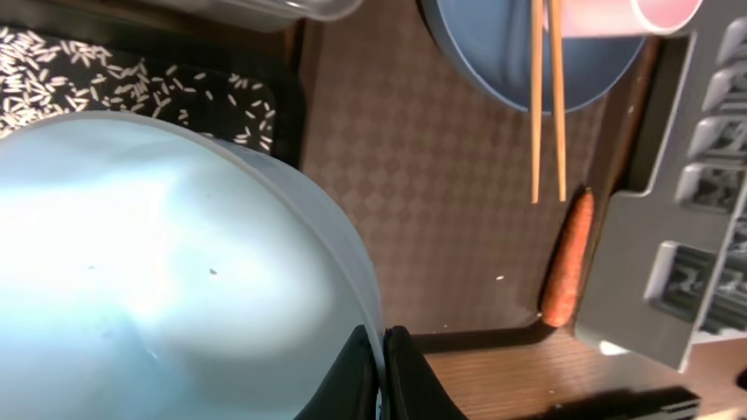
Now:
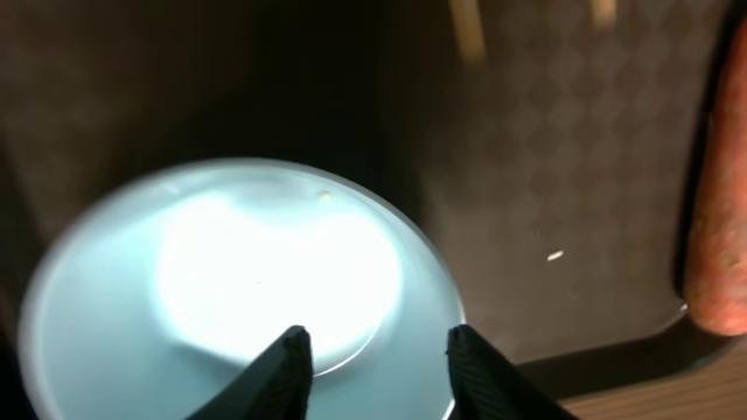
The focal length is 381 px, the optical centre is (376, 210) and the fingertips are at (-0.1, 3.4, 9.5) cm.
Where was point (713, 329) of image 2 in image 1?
[550, 323]
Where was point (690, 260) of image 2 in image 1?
[546, 291]
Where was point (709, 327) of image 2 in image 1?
[548, 322]
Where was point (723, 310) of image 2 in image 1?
[555, 314]
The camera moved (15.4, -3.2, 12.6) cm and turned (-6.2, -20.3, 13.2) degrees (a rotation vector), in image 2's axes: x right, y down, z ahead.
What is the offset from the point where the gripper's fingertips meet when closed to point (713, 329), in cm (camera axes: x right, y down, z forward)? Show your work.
Match in image 1: (550, 323)
Lens distortion: small
Corrected for the turn = (550, 323) rotated by (6.2, 20.3, -13.2) degrees = (771, 234)
Parallax in y = 234 - 329 = -95 px
Pixels from centre = 234 - 210 = 24 px
Depth = (focal length × move down - pixels from centre × move ahead) / parallax = (381 × (-3.2) - 24 × 12.6) / (-95) = (-1219.2 - 302.4) / (-95) = -1521.6 / (-95) = 16.0 cm
Right of the camera ≈ 14.4 cm
Down from the camera ≈ 5.1 cm
From the fingertips = (right, down, depth) - fingertips = (14.4, 5.1, 16.0) - (-0.1, 3.4, 9.5) = (14.5, 1.7, 6.5) cm
Is that point where the fingertips would close? no
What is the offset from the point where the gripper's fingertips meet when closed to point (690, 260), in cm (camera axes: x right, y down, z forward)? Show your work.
Match in image 1: (546, 291)
Lens distortion: small
Corrected for the turn = (546, 291) rotated by (6.2, 20.3, -13.2) degrees = (758, 195)
Parallax in x = 758 - 690 = 68 px
Pixels from centre = 758 - 376 = 382 px
Depth = (focal length × move right - pixels from centre × move ahead) / parallax = (381 × 15.4 - 382 × 12.6) / 68 = (5867.4 - 4813.2) / 68 = 1054.2 / 68 = 15.5 cm
Right of the camera ≈ 13.0 cm
Down from the camera ≈ 2.1 cm
From the fingertips = (right, down, depth) - fingertips = (13.0, 2.1, 15.5) - (-0.1, 3.4, 9.5) = (13.1, -1.3, 6.0) cm
Is that point where the fingertips would close? no
